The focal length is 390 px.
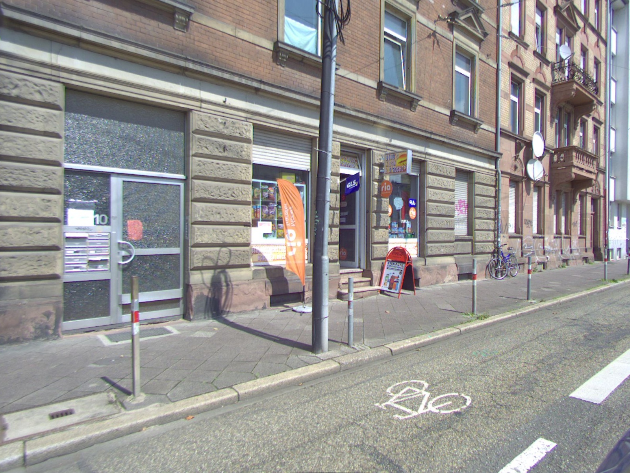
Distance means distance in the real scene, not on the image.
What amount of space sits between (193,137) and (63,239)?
2.37m

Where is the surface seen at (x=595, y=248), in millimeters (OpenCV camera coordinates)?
(15214, 659, 20593)

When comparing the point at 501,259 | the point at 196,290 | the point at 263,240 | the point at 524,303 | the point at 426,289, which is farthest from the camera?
the point at 501,259

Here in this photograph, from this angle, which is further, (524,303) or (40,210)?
(524,303)

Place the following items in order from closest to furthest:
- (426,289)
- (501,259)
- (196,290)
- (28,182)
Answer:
(28,182) → (196,290) → (426,289) → (501,259)

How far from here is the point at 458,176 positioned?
11.9 m

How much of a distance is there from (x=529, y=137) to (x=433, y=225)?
6944 millimetres

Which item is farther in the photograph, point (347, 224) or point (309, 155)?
point (347, 224)

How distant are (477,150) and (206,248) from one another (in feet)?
30.3

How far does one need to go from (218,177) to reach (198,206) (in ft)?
1.98

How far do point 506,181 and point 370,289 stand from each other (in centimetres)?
773

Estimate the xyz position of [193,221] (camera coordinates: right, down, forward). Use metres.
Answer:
(-1.99, -0.24, 6.50)

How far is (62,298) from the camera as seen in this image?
5355 millimetres

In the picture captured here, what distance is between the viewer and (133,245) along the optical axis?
6027mm

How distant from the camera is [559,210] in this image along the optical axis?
17062 mm

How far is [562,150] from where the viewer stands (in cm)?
1575

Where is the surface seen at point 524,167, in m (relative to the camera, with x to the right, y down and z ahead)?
(7.87, -2.49, 14.34)

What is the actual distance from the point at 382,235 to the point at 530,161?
8.64m

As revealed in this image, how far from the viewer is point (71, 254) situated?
5.90 meters

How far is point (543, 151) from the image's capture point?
1454cm

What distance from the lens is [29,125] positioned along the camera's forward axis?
5.13 meters

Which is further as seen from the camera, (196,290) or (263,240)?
(263,240)

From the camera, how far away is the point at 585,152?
16.2 meters
